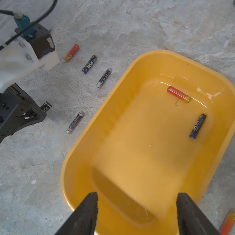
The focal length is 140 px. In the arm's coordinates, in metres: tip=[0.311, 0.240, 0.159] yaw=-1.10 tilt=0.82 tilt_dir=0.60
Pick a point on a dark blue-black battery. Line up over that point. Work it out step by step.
Dark blue-black battery: pixel (198, 126)
Where the gripper would land: (149, 184)
Error right in the image ≈ 0.084 m
Error up in the image ≈ 0.085 m
Image right, in the arm's axes = (cos(yaw), sin(yaw)) = (cos(-1.10), sin(-1.10)) = (0.454, -0.891)
Image up, in the arm's axes = (-sin(yaw), cos(yaw)) = (0.891, 0.454)
Move = error right × image right + error up × image up = 0.084 × (0.454, -0.891) + 0.085 × (0.891, 0.454) = (0.114, -0.036) m
New position = tip + move = (0.311, 0.240) + (0.114, -0.036) = (0.425, 0.204) m
Distance to move = √(0.114² + (-0.036)²) = 0.120 m
Already lined up (within 0.02 m)? 0.120 ≥ 0.02, so no
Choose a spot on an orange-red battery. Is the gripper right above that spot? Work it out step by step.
Orange-red battery: pixel (179, 94)
Where the gripper would land: (149, 184)
Error right in the image ≈ 0.057 m
Error up in the image ≈ 0.140 m
Image right, in the arm's axes = (cos(yaw), sin(yaw)) = (cos(-1.10), sin(-1.10)) = (0.454, -0.891)
Image up, in the arm's axes = (-sin(yaw), cos(yaw)) = (0.891, 0.454)
Move = error right × image right + error up × image up = 0.057 × (0.454, -0.891) + 0.140 × (0.891, 0.454) = (0.151, 0.013) m
New position = tip + move = (0.311, 0.240) + (0.151, 0.013) = (0.462, 0.253) m
Distance to move = √(0.151² + 0.013²) = 0.152 m
Lined up (within 0.02 m)? 0.152 ≥ 0.02, so no
